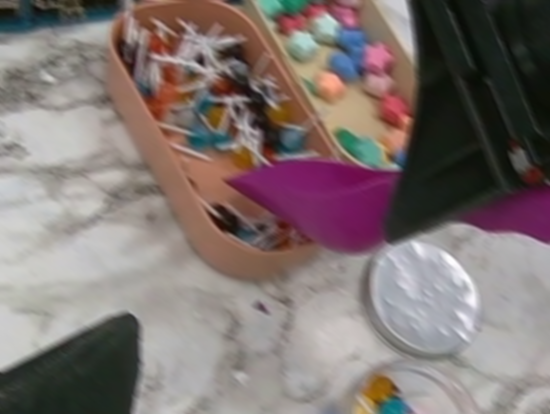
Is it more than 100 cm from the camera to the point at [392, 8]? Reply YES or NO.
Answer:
NO
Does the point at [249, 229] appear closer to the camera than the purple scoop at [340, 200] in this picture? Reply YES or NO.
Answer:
NO
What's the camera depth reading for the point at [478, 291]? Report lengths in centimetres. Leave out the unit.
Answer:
49.3
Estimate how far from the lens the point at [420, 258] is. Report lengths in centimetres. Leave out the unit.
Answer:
47.9
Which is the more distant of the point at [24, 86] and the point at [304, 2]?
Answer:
point at [304, 2]
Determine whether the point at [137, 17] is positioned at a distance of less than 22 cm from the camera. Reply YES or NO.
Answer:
NO
